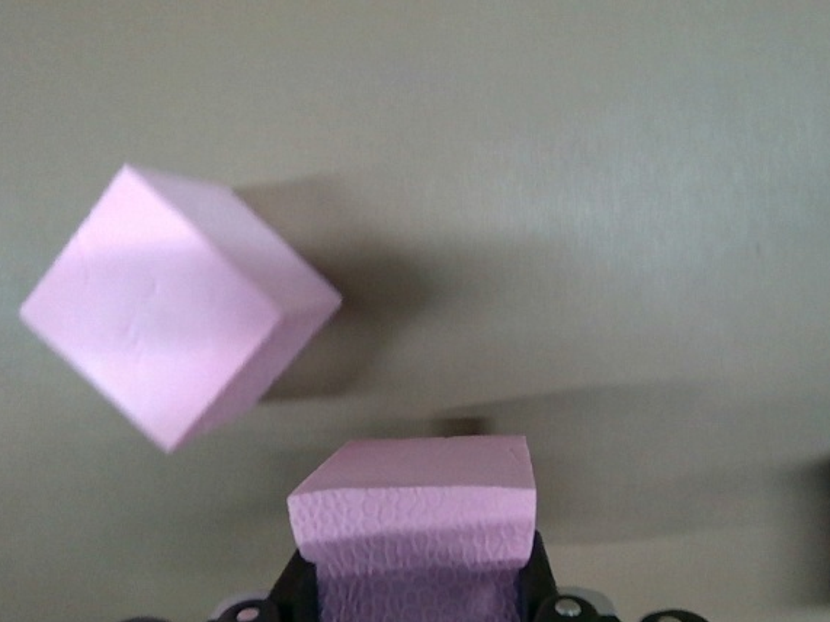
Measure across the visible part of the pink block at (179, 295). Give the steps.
True size ≈ 8.0 cm
Endpoints: (96, 387), (253, 214)
Size in pixels = √((253 - 96)² + (387 - 214)²) = 234 px
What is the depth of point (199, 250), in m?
0.17
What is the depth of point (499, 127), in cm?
20.6
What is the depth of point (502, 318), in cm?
21.8
